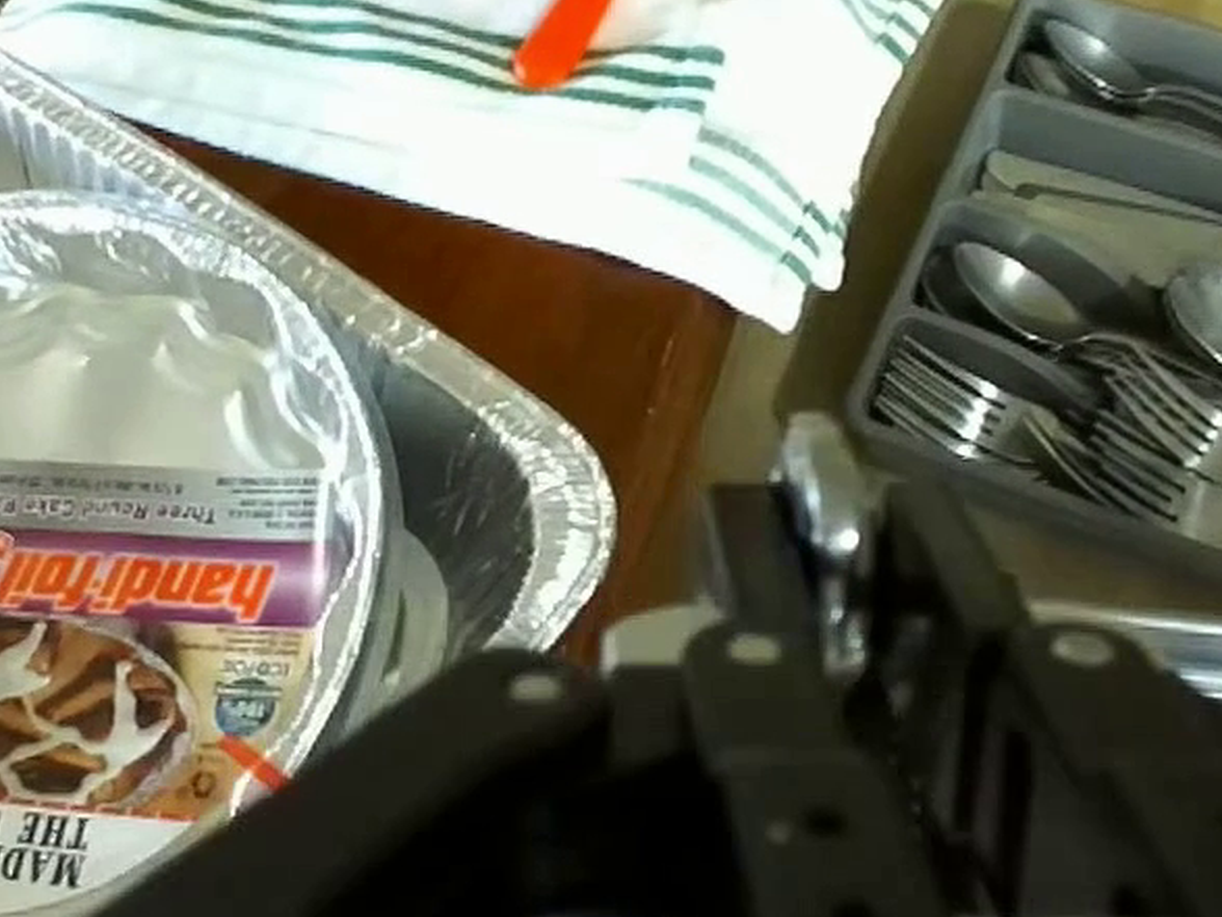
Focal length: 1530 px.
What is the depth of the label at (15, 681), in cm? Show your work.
Real size: about 12.9 cm
Edges: (3, 914), (27, 461)
Size in the image = sqrt((27 - 3)^2 + (914 - 461)^2) = 454 px
Distance from the camera = focal length * real size / size in the image = 1530 * 12.9 / 454 = 43.5 cm
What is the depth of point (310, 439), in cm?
43.2
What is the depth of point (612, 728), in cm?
12.1
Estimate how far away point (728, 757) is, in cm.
10.7
